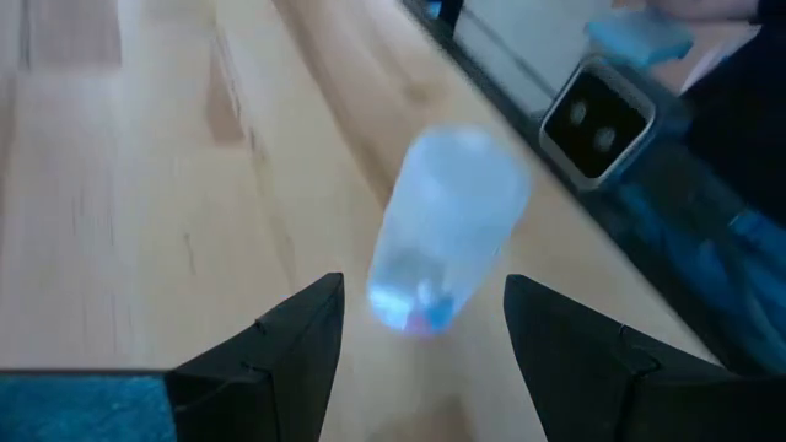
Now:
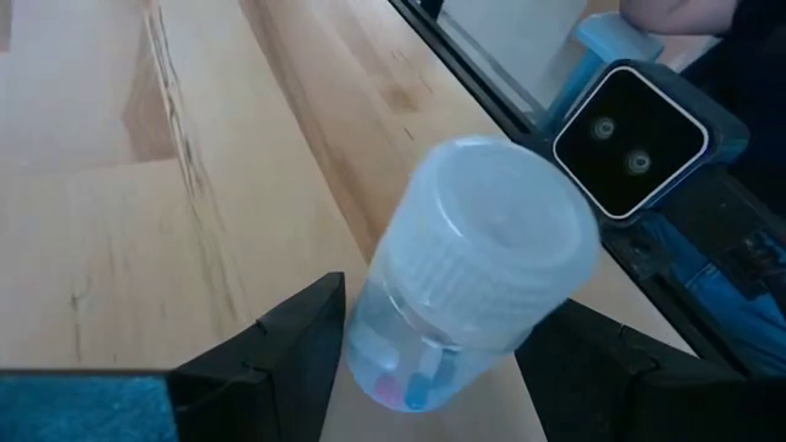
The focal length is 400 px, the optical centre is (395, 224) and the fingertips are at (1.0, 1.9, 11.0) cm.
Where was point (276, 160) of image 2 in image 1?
[317, 143]
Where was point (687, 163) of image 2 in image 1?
[639, 136]
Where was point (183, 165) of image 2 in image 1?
[249, 147]
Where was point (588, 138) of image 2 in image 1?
[569, 119]
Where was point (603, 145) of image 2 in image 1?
[580, 124]
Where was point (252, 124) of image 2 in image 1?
[298, 117]
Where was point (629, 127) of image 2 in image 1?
[598, 108]
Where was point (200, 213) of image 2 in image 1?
[264, 180]
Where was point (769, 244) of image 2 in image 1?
[707, 200]
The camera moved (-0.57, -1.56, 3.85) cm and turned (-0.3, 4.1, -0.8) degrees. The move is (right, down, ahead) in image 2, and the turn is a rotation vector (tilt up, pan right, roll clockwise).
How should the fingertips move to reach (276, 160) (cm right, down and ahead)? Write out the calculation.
Match in image 1: (317, 143)
Lens distortion: small
With the camera's turn undone = (317, 143) rotated by (0.3, -4.1, 0.8) degrees = (288, 138)
Parallax in y = 138 - 160 = -22 px
Pixels from centre = 138 - 224 = -86 px
Depth = (focal length · move down - pixels from centre · move ahead) / parallax = (400 · (-1.56) - (-86) · 3.85) / (-22) = (-624 - (-331.1)) / (-22) = -292.9 / (-22) = 13.3 cm
Right of the camera = (x - centre x) · depth / focal length = (276 - 395) · 13.3 / 400 = -4.0 cm
Down from the camera = (y - centre y) · depth / focal length = (160 - 224) · 13.3 / 400 = -2.1 cm
From the fingertips = (right, down, depth) - fingertips = (-4.0, -2.1, 13.3) - (1.0, 1.9, 11.0) = (-5.0, -4.0, 2.3) cm
Would closing now pinch that exact spot? no
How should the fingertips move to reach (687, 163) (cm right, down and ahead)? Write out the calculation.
Match in image 1: (639, 136)
Lens distortion: small
With the camera's turn undone = (639, 136) rotated by (0.3, -4.1, 0.8) degrees = (603, 140)
Parallax in x = 603 - 687 = -84 px
Pixels from centre = 603 - 395 = 208 px
Depth = (focal length · move right - pixels from centre · move ahead) / parallax = (400 · (-0.57) - 208 · 3.85) / (-84) = (-228 - 800.8) / (-84) = -1028.8 / (-84) = 12.2 cm
Right of the camera = (x - centre x) · depth / focal length = (687 - 395) · 12.2 / 400 = 8.9 cm
Down from the camera = (y - centre y) · depth / focal length = (163 - 224) · 12.2 / 400 = -1.9 cm
From the fingertips = (right, down, depth) - fingertips = (8.9, -1.9, 12.2) - (1.0, 1.9, 11.0) = (7.9, -3.8, 1.2) cm
Would closing now pinch that exact spot? no
